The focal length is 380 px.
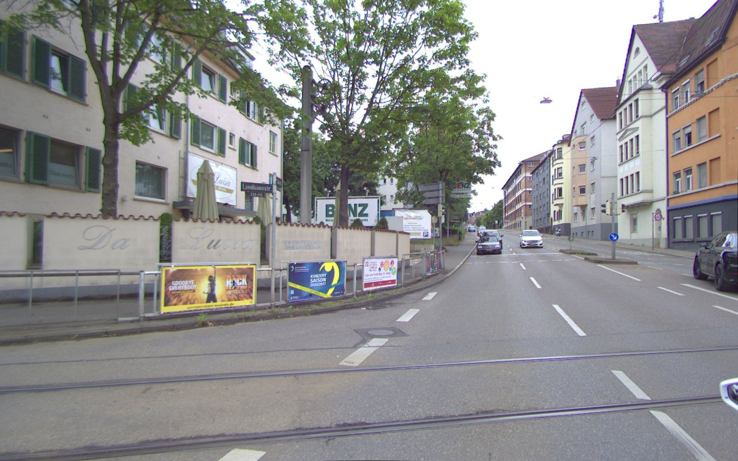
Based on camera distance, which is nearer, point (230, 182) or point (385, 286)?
point (385, 286)

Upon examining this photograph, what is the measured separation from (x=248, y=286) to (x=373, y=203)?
63.4 feet

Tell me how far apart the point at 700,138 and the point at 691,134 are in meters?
1.29

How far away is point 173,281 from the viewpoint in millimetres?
7333

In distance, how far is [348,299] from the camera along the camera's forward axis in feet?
32.3

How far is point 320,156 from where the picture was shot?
38799 millimetres

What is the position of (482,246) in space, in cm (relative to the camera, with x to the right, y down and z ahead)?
(802, 89, 2738)

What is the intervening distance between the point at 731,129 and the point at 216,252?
104 ft

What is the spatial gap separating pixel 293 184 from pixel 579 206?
142 feet

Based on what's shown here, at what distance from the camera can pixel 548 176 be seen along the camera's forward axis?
239ft

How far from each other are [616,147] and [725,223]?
1712 centimetres

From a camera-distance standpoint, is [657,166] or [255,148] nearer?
[255,148]

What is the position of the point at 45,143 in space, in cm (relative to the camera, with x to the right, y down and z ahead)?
(-1038, -274, 1205)

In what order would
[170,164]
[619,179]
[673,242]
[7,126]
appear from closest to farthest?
[7,126]
[170,164]
[673,242]
[619,179]

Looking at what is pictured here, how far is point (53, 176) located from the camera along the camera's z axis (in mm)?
12532

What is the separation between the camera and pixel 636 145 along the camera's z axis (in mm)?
35279

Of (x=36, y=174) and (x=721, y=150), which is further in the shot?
(x=721, y=150)

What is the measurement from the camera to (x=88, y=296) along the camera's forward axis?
9.06 m

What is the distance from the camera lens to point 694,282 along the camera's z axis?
1158 cm

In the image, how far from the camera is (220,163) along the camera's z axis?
2054cm

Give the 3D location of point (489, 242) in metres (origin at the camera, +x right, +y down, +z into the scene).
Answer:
(8.64, 0.65, 27.67)

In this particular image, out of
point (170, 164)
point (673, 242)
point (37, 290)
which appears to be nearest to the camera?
point (37, 290)

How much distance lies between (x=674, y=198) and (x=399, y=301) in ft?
105
